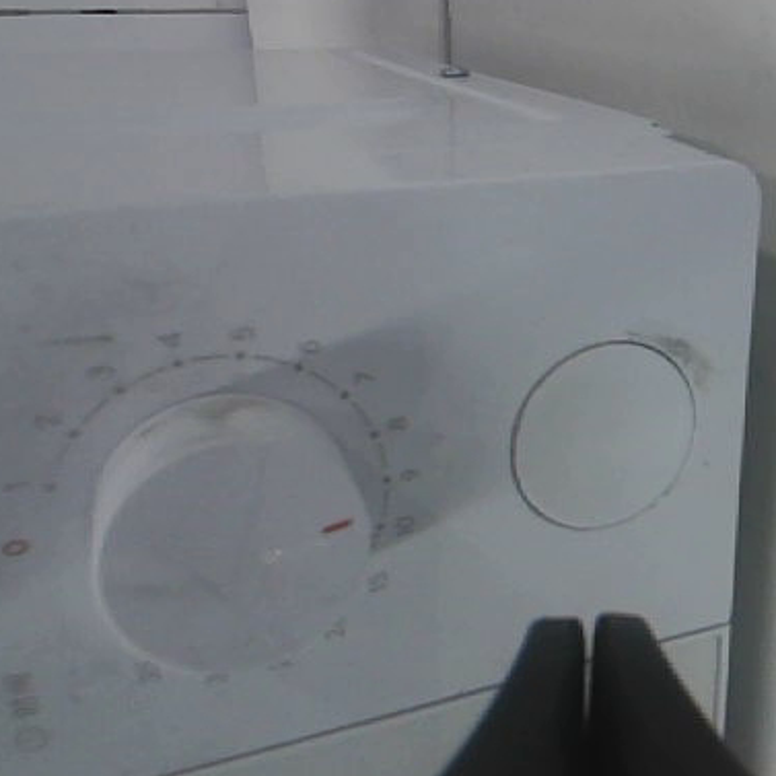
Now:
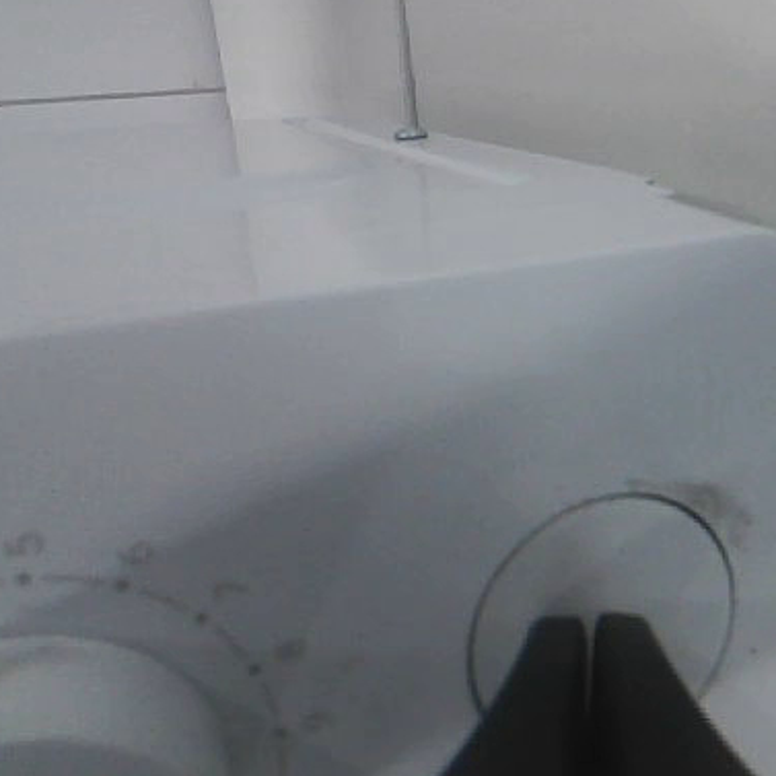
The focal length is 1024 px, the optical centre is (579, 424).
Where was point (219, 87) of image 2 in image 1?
[240, 9]
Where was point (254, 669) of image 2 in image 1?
[374, 435]
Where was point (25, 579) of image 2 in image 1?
[242, 356]
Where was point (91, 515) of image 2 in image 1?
[283, 318]
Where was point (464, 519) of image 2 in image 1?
[515, 347]
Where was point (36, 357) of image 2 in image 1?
[259, 211]
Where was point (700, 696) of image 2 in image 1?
[666, 494]
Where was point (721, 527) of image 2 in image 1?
[689, 371]
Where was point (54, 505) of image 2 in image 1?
[262, 309]
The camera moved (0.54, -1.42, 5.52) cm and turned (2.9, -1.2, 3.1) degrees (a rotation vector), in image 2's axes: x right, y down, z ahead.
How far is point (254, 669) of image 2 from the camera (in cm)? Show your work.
In image 1: (374, 435)
Lens distortion: small
With the camera's turn undone = (374, 435) rotated by (-2.9, 1.2, -3.1) degrees = (398, 497)
Shift in y = 497 - 669 = -172 px
Pixels from centre = 497 - 424 = 73 px
Depth = (focal length · move down - pixels from centre · move ahead) / shift = (1024 · (-1.42) - 73 · 5.52) / (-172) = (-1454.08 - 402.96) / (-172) = -1857.04 / (-172) = 10.8 cm
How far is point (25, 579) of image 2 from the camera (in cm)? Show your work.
In image 1: (242, 356)
Lens distortion: small
With the camera's turn undone = (242, 356) rotated by (-2.9, 1.2, -3.1) degrees = (264, 426)
Shift in x = 264 - 25 = 239 px
Pixels from centre = 264 - 579 = -315 px
Depth = (focal length · move right - pixels from centre · move ahead) / shift = (1024 · 0.54 - (-315) · 5.52) / 239 = (552.96 - (-1738.8)) / 239 = 2291.76 / 239 = 9.6 cm
